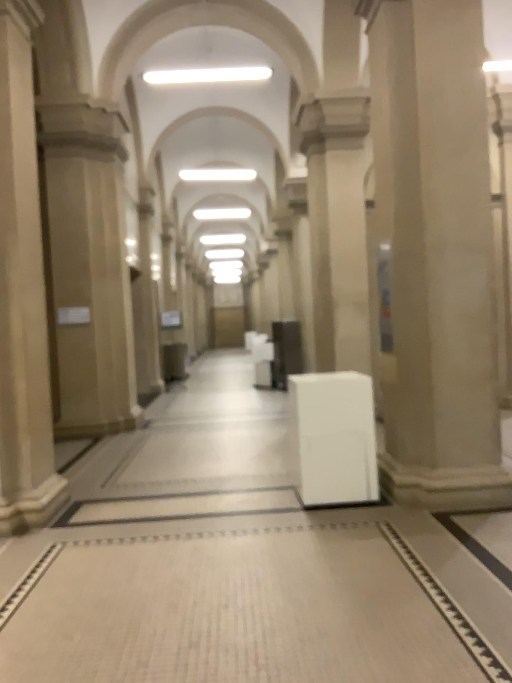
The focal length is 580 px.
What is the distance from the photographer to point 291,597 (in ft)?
10.0

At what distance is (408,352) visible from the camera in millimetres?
4520

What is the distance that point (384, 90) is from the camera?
4.62 meters

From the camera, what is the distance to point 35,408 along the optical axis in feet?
15.1

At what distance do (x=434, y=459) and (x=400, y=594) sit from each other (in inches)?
66.0

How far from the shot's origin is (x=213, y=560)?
11.8 ft

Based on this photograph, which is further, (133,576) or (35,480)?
(35,480)

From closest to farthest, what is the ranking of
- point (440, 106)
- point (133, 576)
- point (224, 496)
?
point (133, 576) < point (440, 106) < point (224, 496)

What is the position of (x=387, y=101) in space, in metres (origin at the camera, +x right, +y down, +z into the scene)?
(1.03, -1.90, 4.60)

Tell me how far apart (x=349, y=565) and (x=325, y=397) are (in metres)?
1.40

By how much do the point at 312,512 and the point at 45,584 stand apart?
1944 millimetres

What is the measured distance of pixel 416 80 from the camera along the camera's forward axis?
448 centimetres

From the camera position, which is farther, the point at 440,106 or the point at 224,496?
the point at 224,496

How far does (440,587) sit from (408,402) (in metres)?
1.72

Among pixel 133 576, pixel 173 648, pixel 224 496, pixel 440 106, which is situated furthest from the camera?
pixel 224 496

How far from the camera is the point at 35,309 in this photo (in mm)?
4527

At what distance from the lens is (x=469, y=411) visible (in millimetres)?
4473

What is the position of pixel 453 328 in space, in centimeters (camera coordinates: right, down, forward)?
(152, -9, 445)

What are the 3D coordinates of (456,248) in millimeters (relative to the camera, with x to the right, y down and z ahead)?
(1526, -700, 4418)

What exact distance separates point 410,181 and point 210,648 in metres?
3.52

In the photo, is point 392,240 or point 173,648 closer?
point 173,648

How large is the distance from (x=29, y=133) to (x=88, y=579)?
334 cm

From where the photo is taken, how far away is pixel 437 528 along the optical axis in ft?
12.9
